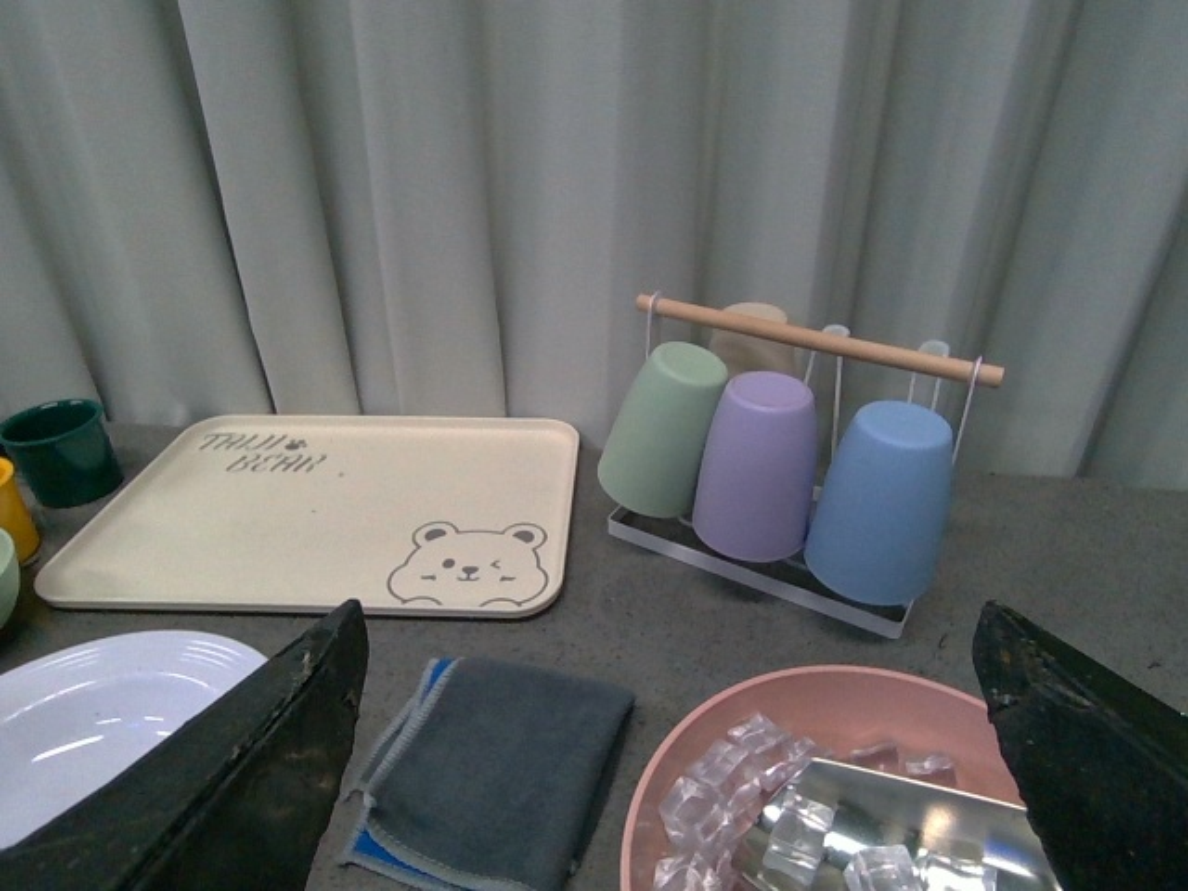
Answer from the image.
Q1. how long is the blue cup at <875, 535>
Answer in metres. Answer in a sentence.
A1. It comes to about 0.120 m.

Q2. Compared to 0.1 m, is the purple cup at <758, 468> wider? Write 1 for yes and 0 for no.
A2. 0

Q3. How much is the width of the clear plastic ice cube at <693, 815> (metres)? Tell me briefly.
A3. About 0.026 m, judging by the image.

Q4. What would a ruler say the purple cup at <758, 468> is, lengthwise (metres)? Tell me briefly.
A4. Maybe 0.121 m.

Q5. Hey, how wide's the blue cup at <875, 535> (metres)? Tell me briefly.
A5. Roughly 0.069 m.

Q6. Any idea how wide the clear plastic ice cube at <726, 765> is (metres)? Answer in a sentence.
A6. My estimate is 0.023 m.

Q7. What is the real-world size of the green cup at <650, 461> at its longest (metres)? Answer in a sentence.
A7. I'd guess 0.122 m.

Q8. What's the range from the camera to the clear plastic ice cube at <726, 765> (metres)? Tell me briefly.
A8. 0.314 m, roughly.

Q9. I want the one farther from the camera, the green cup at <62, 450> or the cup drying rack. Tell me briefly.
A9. The green cup, by depth.

